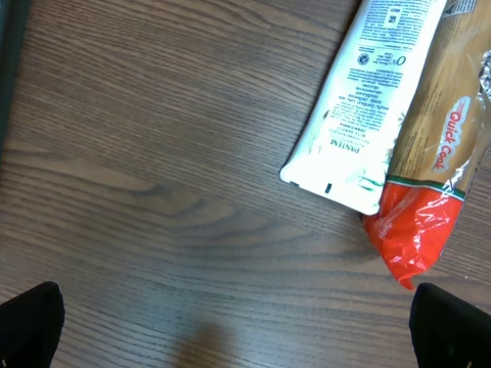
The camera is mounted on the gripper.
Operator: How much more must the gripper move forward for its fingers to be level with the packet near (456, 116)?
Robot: roughly 136mm
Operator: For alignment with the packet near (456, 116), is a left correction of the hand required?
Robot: no
